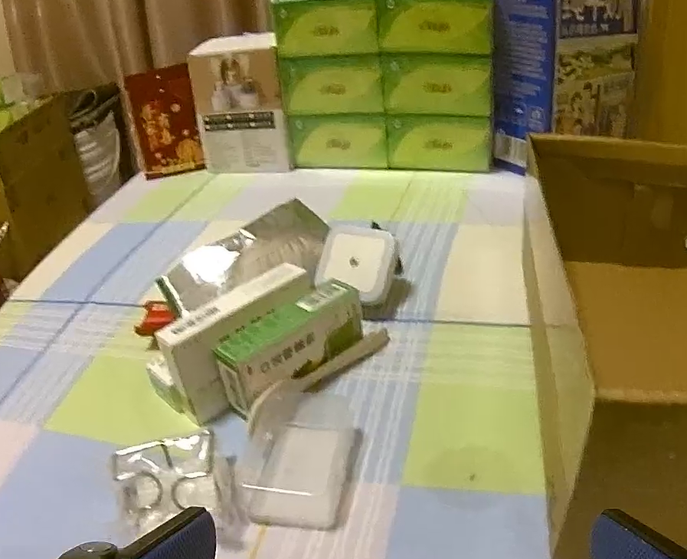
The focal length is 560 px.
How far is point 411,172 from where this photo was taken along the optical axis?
0.746 m

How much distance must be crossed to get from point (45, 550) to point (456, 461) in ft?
0.920

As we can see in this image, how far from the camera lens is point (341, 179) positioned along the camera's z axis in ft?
2.452

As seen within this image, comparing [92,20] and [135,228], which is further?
[92,20]

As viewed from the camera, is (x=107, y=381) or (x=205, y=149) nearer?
(x=107, y=381)

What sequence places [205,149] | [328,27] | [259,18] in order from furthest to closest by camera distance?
1. [259,18]
2. [205,149]
3. [328,27]

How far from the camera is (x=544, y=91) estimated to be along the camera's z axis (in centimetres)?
63.1

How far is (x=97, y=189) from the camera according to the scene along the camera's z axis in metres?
1.641

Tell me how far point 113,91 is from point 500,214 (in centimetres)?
146.7

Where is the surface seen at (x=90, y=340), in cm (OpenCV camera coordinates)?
(-24.2, 5.0, 51.0)

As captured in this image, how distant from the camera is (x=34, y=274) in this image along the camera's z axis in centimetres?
64.1

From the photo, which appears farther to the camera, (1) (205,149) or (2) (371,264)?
(1) (205,149)

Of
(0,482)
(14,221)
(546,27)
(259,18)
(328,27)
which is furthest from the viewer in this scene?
(259,18)

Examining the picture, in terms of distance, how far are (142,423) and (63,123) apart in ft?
4.359

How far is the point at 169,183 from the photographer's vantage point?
2.657 feet

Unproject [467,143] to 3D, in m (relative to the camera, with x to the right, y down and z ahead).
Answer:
(0.153, -0.176, 0.708)

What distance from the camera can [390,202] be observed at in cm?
67.4

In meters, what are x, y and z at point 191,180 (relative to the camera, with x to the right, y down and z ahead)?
(-0.220, -0.147, 0.810)

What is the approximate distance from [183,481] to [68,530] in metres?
0.093

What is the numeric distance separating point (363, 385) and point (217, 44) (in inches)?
22.30

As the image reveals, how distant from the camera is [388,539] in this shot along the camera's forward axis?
302 millimetres

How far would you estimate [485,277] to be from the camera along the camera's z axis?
1.715 feet

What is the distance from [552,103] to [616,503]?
0.529 meters
